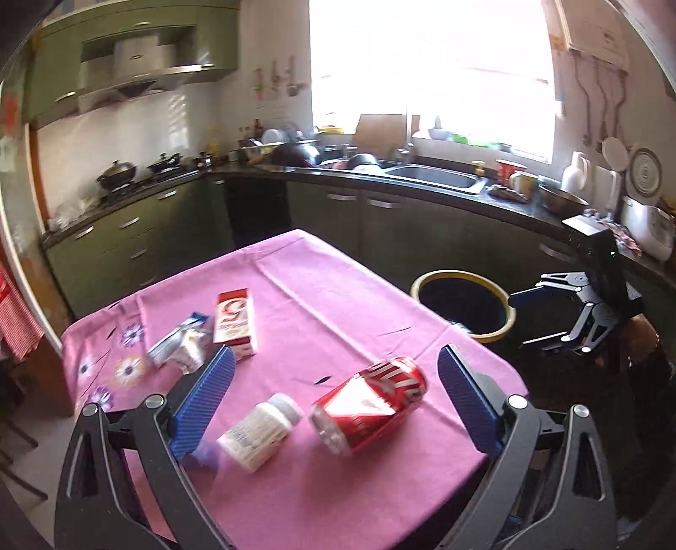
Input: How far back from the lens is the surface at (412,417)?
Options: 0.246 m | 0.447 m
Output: 0.246 m
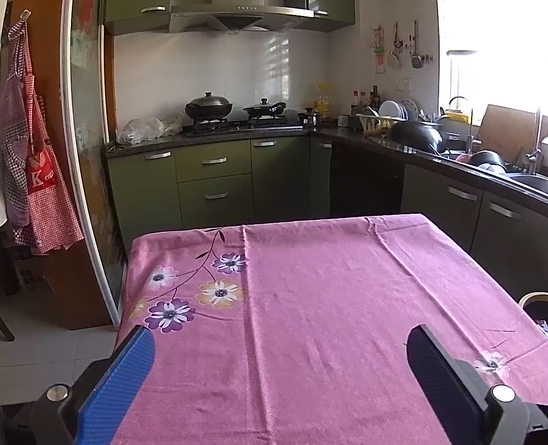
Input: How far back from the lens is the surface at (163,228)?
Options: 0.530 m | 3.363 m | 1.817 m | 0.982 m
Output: 1.817 m
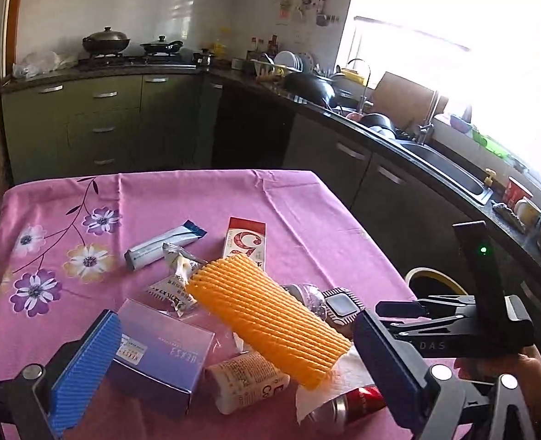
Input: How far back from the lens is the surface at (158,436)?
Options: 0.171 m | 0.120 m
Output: 0.171 m
